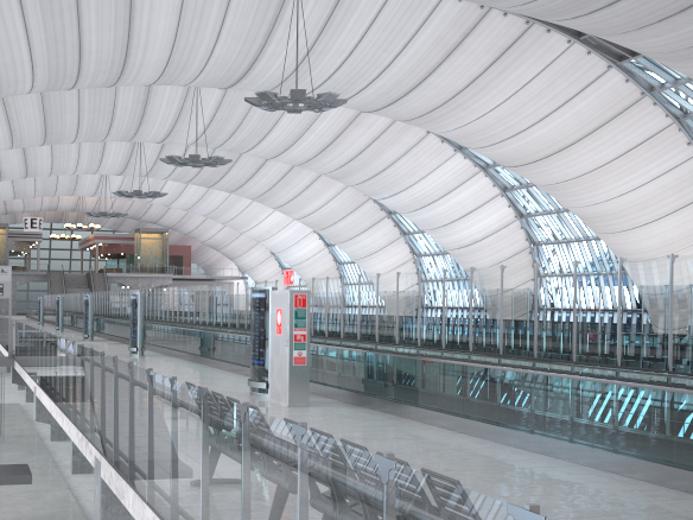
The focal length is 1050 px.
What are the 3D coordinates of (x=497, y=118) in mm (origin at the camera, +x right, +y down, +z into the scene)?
(7150, -6709, 50876)

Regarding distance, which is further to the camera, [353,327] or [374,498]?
[353,327]

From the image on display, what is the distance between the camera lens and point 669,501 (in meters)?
8.79

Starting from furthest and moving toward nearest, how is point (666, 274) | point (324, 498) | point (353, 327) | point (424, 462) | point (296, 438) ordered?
1. point (353, 327)
2. point (666, 274)
3. point (424, 462)
4. point (296, 438)
5. point (324, 498)

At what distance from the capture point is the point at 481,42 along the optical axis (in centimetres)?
4612

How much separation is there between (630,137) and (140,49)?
23.0m

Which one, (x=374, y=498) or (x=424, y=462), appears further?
(x=424, y=462)

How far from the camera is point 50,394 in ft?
55.4

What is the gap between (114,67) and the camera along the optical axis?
148ft

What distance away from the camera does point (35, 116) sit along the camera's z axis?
195 feet

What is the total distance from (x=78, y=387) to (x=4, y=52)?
32.0m

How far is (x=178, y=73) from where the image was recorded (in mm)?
47329

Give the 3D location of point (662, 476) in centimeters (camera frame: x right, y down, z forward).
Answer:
(283, 195, 954)

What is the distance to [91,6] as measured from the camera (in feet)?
133

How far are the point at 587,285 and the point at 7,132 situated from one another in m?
52.5

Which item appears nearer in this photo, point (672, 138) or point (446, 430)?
point (446, 430)

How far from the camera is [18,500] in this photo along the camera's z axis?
33.8m

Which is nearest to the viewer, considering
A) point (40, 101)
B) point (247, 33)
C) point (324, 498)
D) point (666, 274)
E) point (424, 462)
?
point (324, 498)

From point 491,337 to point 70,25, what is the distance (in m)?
30.3

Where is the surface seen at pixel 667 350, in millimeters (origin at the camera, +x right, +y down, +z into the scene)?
(3625, 1034, 12115)

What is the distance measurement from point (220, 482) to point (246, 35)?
40.1 m

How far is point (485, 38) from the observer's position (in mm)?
45948

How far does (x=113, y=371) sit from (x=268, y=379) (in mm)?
7751
